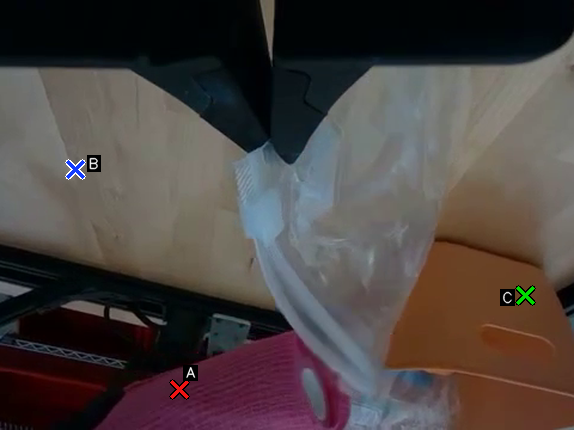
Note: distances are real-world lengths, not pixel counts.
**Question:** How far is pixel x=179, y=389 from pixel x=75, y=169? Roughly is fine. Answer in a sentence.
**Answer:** A straight line from pixel x=179, y=389 to pixel x=75, y=169 would be 27 centimetres long.

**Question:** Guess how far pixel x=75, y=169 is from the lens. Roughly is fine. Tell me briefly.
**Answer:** The camera is separated from pixel x=75, y=169 by 35 centimetres.

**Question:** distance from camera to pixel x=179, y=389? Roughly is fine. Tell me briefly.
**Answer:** In camera coordinates, pixel x=179, y=389 has a depth of 14 centimetres.

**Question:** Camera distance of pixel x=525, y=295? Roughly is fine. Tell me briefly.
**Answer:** In camera coordinates, pixel x=525, y=295 has a depth of 30 centimetres.

